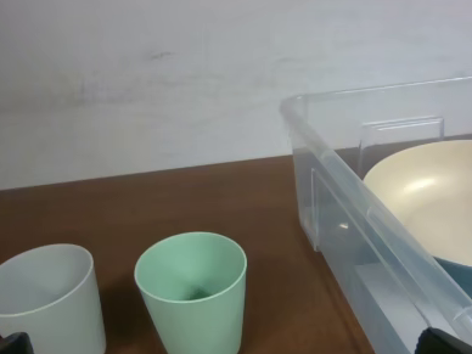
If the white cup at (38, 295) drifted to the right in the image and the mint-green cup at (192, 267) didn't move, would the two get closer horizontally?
Yes.

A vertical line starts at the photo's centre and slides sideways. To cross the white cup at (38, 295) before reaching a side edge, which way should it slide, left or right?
Left.

